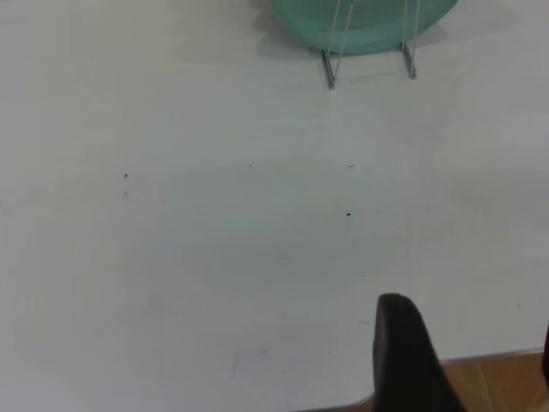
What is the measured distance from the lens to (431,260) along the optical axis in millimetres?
450

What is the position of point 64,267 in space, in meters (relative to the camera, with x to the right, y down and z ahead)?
(-0.187, 0.048, 0.461)

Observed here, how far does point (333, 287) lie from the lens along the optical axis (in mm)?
442

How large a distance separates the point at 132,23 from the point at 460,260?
0.43m

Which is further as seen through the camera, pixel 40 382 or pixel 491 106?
pixel 491 106

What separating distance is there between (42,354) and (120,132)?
0.22m

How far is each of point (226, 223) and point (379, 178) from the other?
0.15 meters

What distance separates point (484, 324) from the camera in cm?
42.4

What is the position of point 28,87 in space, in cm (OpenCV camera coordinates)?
(-26.2, -13.1, 55.3)

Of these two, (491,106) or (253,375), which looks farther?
(491,106)

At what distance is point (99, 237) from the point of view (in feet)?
1.55

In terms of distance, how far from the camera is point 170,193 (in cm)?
48.9

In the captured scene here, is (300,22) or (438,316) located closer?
(438,316)

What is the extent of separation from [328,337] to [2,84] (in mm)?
427

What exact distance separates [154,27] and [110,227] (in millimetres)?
242

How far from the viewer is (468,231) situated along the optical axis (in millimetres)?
460

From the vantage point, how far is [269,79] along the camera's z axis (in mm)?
546

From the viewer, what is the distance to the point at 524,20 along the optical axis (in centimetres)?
56.8

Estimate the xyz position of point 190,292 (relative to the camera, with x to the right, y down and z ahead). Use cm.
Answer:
(-7.7, 6.8, 44.6)

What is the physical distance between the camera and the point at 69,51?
572 millimetres

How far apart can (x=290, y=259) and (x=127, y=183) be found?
173 millimetres
